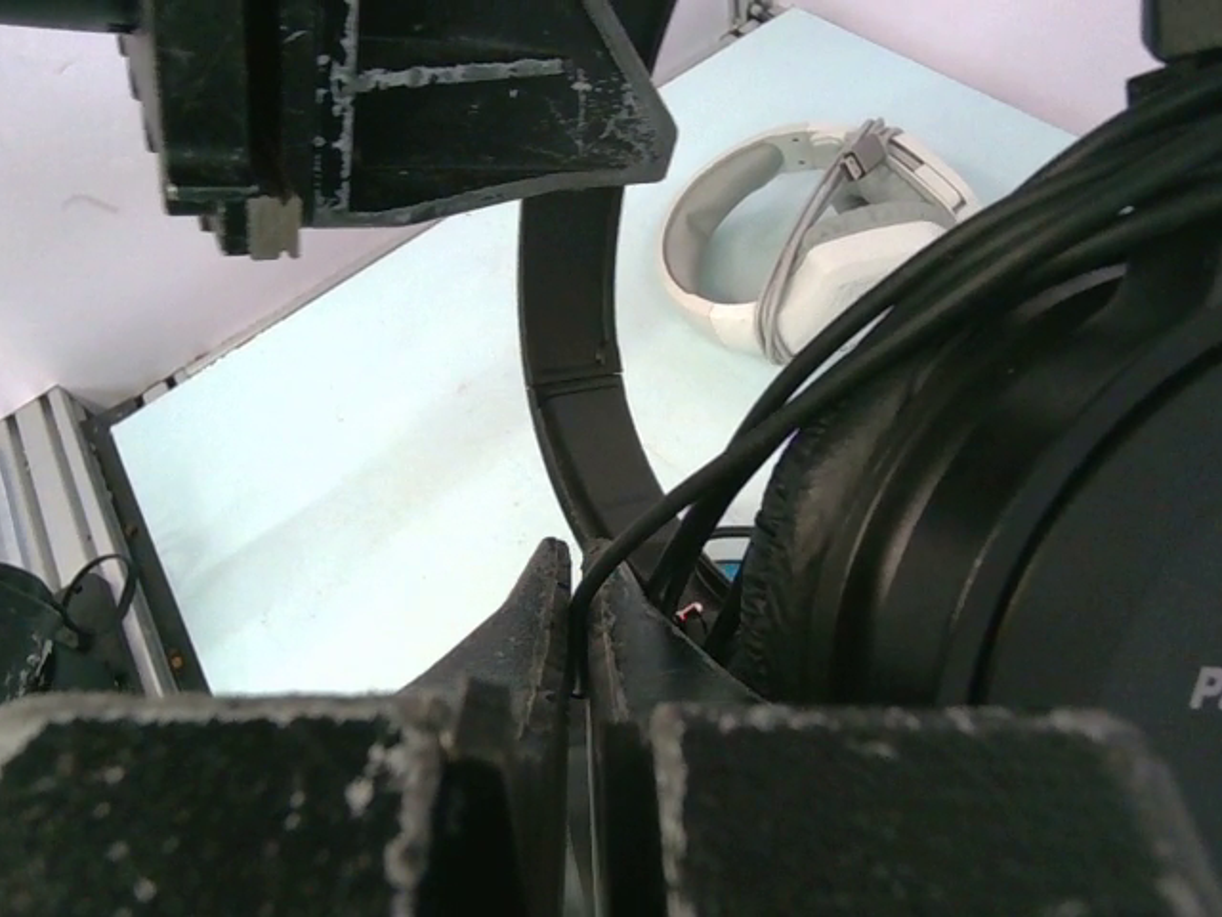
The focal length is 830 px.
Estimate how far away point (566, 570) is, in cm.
12.6
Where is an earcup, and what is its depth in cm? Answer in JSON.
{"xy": [823, 463], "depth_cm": 10.7}
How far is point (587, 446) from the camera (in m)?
0.175
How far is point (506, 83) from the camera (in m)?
0.143
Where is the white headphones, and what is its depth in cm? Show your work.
Position in the image: (896, 195)
Opposite edges: (686, 312), (905, 136)
Apparent size = √((905 - 686)² + (312 - 136)²) = 281 px
Physical size ≈ 16.6 cm
Depth = focal length · physical size / apparent size = 830 · 16.6 / 281 = 49.0 cm
